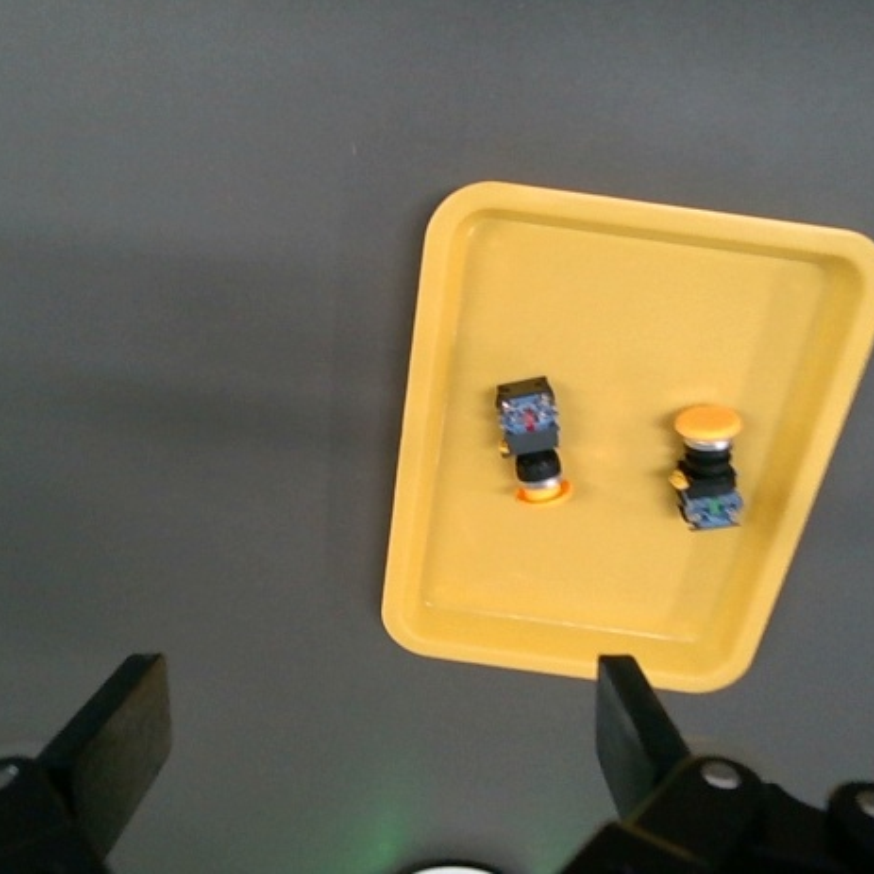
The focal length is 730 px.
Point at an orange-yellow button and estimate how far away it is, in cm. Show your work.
Position in the image: (703, 421)
Endpoints: (674, 423), (740, 423)
Apparent size = 740 − 674 = 66 px
Physical size ≈ 3.9 cm
Distance = focal length × physical size / apparent size = 730 × 3.9 / 66 = 43.1 cm
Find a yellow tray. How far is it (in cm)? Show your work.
Position in the image: (652, 308)
Endpoints: (404, 411), (823, 469)
Apparent size = √((823 − 404)² + (469 − 411)²) = 423 px
Physical size ≈ 26.4 cm
Distance = focal length × physical size / apparent size = 730 × 26.4 / 423 = 45.6 cm
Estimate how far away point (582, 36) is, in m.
0.40
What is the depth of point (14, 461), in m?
0.53
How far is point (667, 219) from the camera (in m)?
0.41
